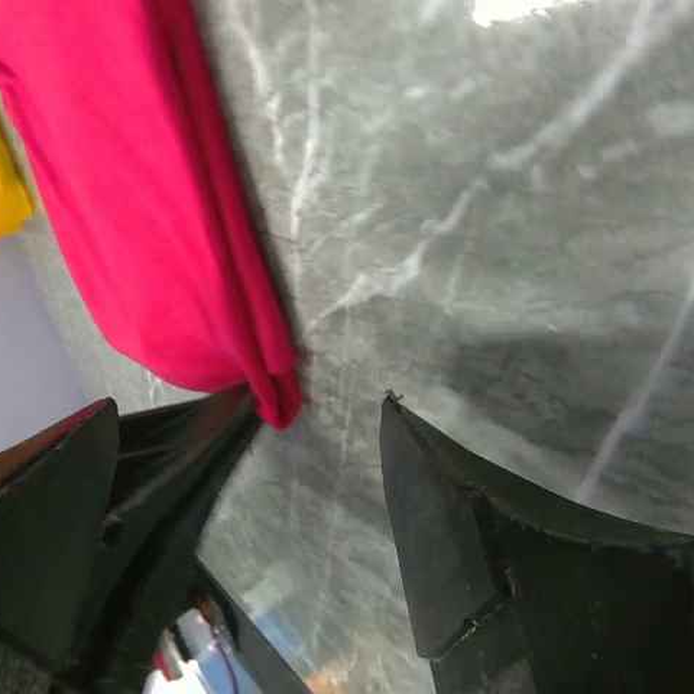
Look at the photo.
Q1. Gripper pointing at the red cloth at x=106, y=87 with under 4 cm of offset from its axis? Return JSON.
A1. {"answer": false}

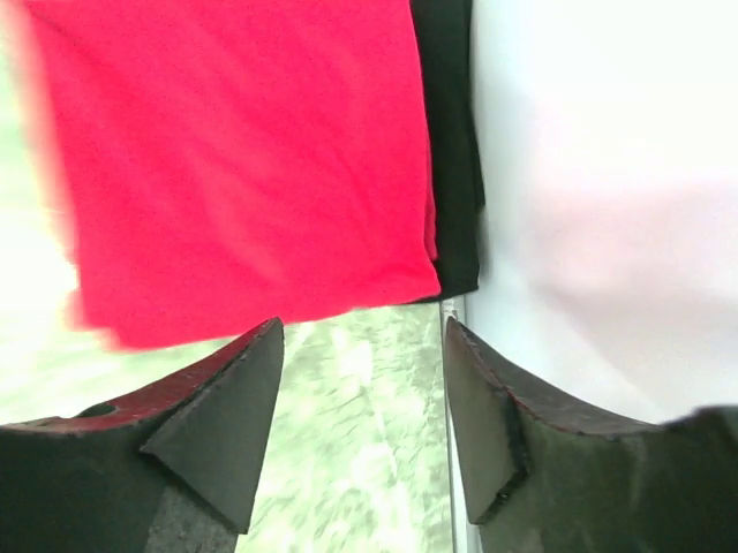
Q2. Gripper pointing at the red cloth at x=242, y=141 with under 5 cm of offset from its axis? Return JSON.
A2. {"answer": false}

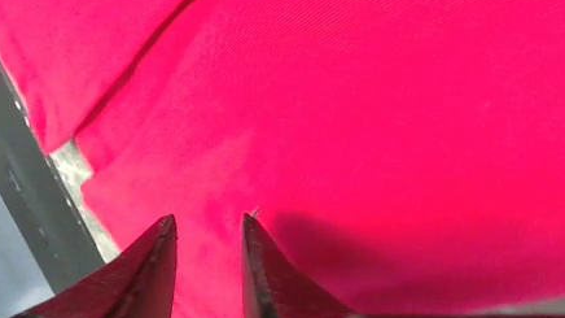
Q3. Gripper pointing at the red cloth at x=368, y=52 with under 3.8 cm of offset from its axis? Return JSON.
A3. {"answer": false}

